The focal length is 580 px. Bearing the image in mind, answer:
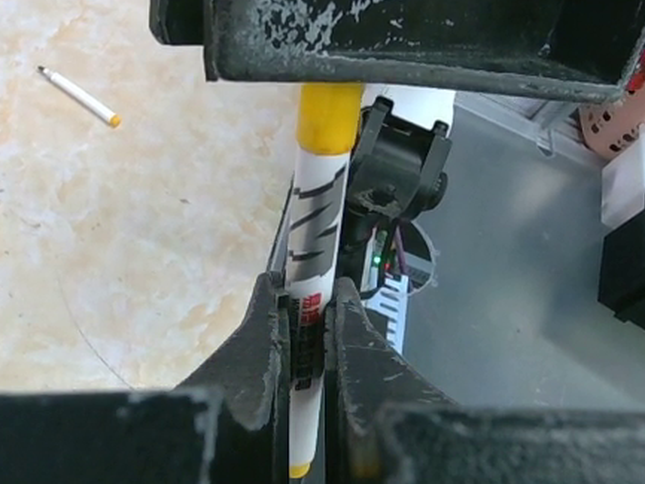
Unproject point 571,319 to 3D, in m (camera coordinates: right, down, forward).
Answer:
(0.252, 0.078, 0.598)

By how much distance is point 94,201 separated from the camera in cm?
46.1

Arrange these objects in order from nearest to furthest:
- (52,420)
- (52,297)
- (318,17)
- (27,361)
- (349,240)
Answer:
1. (52,420)
2. (318,17)
3. (27,361)
4. (52,297)
5. (349,240)

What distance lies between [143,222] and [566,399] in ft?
1.338

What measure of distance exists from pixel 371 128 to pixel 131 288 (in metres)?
0.214

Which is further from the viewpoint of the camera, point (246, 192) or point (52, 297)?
point (246, 192)

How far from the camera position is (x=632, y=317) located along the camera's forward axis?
62.2cm

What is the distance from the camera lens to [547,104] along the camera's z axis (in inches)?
29.03

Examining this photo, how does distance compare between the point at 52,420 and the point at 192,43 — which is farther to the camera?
the point at 192,43

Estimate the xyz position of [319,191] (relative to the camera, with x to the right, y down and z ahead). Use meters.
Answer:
(-0.001, -0.009, 0.108)

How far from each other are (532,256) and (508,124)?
0.201m

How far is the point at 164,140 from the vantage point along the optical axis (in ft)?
1.706

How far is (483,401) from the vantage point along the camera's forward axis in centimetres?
50.6

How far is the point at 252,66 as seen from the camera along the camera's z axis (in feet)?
0.242

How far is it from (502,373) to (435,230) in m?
0.151

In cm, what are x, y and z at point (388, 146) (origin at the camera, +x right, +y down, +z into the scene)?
(4.6, -6.8, 41.3)

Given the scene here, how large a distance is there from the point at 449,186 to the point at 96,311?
387mm

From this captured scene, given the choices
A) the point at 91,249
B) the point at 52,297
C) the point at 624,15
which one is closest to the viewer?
the point at 624,15

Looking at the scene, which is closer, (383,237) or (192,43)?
(192,43)

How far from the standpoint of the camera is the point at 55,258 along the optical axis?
0.425 metres

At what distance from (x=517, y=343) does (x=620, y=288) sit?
144mm

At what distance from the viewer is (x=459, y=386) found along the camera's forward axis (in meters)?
0.504

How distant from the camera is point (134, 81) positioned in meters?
0.542
